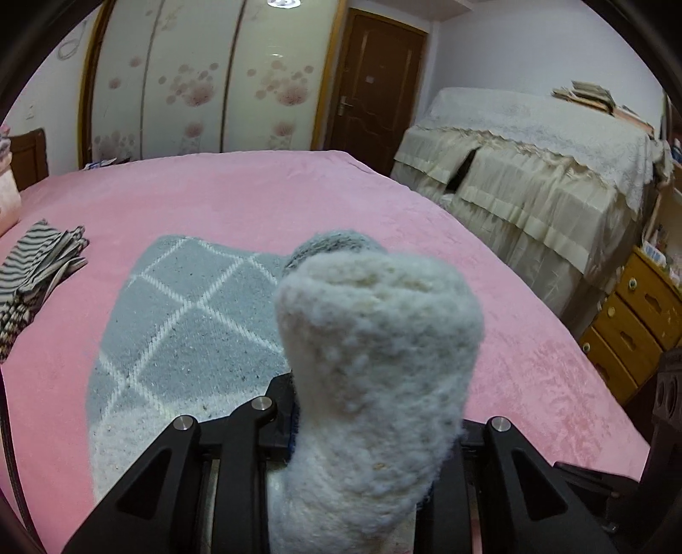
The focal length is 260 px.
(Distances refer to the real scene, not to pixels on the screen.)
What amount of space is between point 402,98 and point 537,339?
292.1cm

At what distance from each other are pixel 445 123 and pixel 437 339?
5.767 feet

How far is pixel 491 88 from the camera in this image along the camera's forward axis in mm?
1323

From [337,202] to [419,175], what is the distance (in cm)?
113.3

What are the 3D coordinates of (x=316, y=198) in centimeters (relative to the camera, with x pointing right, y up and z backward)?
(-5.3, 20.3, -56.4)

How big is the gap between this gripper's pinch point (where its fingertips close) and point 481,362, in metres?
0.184

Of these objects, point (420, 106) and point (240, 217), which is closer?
point (240, 217)

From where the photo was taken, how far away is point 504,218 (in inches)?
34.63

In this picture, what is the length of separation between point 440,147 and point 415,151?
26.2 cm

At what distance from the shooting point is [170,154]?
1538 millimetres

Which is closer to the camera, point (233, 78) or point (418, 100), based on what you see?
point (233, 78)

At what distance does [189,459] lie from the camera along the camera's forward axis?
0.052 meters

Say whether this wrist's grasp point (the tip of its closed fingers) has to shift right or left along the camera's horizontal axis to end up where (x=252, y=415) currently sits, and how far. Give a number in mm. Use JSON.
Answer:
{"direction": "left", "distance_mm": 27}

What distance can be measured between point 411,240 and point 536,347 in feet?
0.879

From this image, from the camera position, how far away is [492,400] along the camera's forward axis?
0.655 feet

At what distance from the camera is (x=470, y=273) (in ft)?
1.240

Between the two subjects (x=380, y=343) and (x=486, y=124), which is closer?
(x=380, y=343)

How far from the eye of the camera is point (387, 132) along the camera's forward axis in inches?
96.80

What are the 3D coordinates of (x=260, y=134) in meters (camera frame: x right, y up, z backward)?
(-0.600, 1.174, -1.678)

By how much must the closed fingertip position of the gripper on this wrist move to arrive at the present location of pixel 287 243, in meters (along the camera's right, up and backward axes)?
(-0.076, 0.101, -0.244)

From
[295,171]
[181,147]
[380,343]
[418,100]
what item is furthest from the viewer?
[418,100]

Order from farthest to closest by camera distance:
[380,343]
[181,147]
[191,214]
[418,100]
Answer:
[418,100]
[181,147]
[191,214]
[380,343]

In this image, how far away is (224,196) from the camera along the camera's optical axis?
53.7 centimetres

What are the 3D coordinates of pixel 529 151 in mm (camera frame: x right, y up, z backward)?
(807, 593, -791)

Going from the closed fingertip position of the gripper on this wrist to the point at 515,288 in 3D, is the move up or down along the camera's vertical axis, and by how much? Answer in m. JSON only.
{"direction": "up", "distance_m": 0.037}

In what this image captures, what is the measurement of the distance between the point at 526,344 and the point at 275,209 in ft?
1.579

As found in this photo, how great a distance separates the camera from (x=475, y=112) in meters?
1.125
